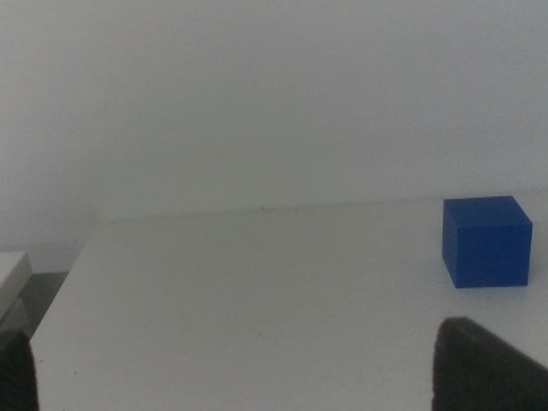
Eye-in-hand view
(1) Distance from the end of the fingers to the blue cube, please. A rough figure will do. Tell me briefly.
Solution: Around 394 mm, I'd say.
